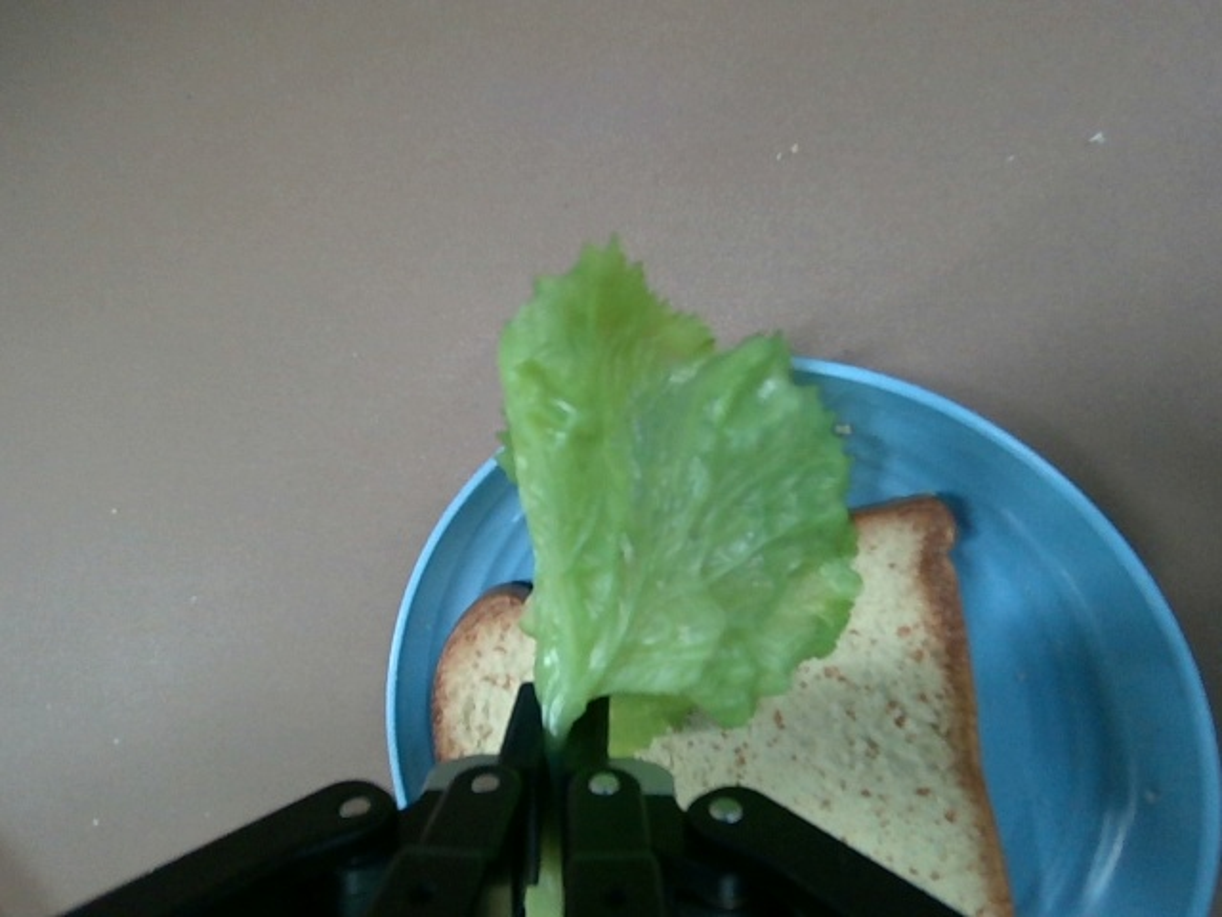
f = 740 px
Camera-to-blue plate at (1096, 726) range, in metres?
0.170 metres

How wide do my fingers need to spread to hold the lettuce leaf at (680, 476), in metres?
0.066 metres

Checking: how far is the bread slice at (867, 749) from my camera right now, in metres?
0.168 metres

